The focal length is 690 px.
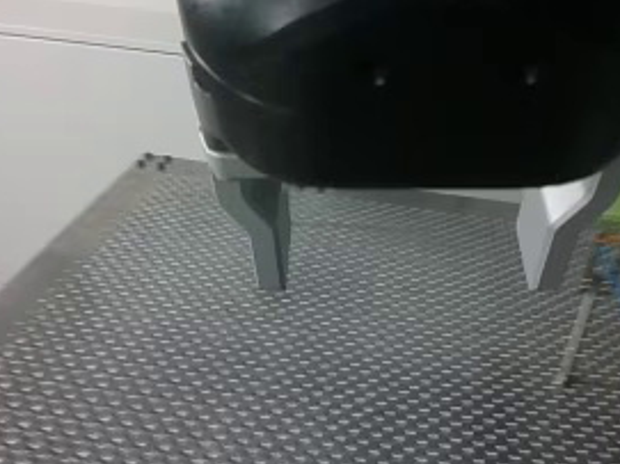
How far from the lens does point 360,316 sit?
75.1cm

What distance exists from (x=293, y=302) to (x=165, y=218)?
247 millimetres

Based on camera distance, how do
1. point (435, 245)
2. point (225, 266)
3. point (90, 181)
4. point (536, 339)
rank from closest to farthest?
point (536, 339) < point (225, 266) < point (435, 245) < point (90, 181)

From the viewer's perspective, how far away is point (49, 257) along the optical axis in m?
0.819

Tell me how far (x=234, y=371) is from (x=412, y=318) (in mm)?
208

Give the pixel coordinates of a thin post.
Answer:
(575, 334)

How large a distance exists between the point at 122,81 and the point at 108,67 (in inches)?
1.51

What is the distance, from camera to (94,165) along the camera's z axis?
164.6cm

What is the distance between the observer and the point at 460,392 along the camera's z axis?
0.654 metres

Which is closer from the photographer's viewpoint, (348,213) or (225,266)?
(225,266)

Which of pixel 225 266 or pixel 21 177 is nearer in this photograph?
pixel 225 266

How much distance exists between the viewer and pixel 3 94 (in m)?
1.605

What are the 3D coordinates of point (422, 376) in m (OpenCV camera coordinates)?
(0.110, 0.141, 0.671)

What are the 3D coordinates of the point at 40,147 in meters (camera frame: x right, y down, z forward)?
(-0.618, -0.194, 1.652)

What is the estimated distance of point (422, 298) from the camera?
0.788m

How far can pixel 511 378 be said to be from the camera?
26.58 inches

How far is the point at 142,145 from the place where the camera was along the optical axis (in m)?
1.598

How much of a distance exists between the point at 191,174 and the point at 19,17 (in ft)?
2.680
